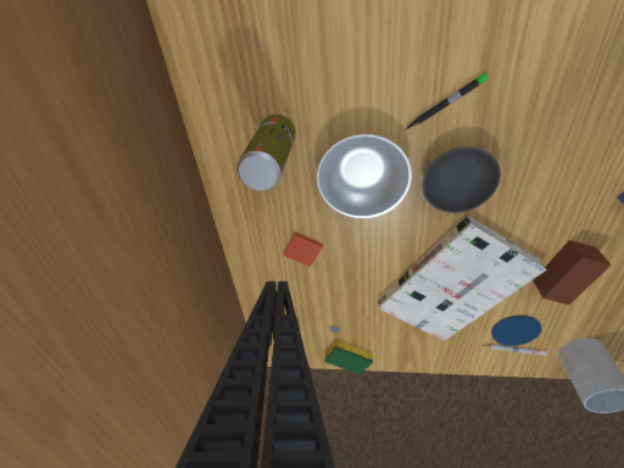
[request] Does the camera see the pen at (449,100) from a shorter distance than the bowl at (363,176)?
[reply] Yes
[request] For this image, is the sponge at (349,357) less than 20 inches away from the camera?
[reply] No
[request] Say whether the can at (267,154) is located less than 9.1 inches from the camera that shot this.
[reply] No
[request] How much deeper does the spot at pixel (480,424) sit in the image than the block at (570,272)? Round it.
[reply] It's 67 inches deeper.
